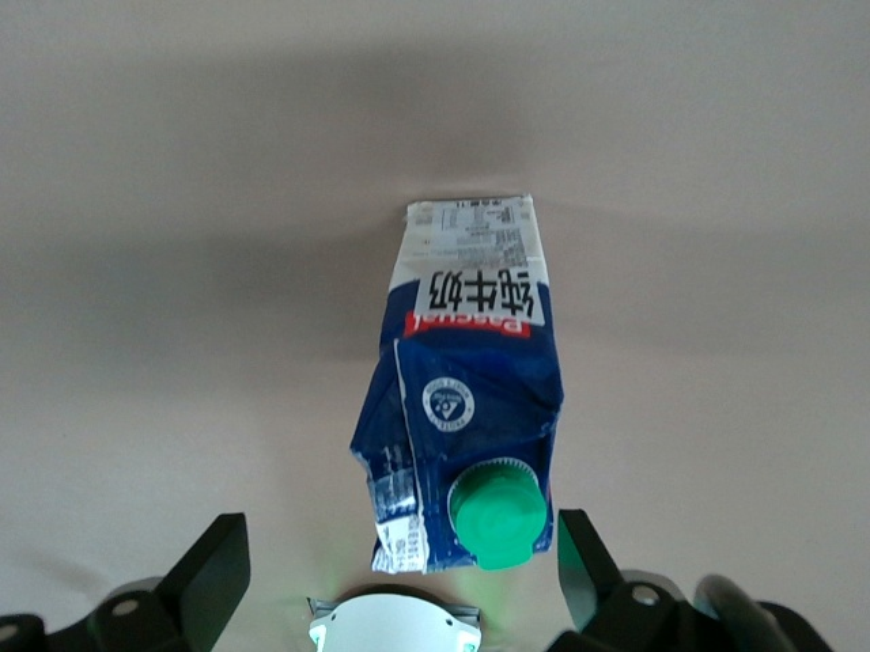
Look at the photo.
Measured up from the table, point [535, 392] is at seven inches.
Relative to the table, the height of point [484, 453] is eight inches.
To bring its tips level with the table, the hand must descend eight inches.
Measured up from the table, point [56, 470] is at zero inches.
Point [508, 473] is eight inches above the table.
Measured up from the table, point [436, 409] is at seven inches.
